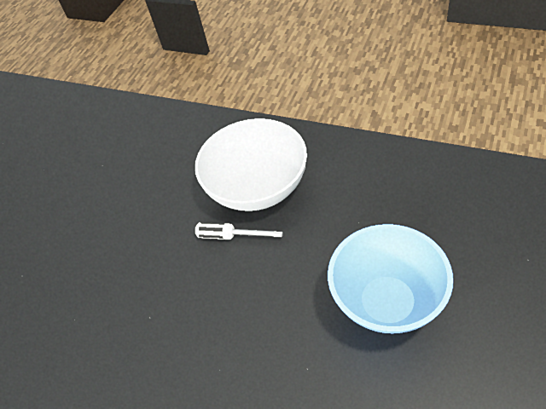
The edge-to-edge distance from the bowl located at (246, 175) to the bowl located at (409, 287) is 10 centimeters.
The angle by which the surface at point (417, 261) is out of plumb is 29 deg.
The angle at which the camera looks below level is 52 deg.
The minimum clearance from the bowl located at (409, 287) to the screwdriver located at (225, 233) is 10 centimeters.
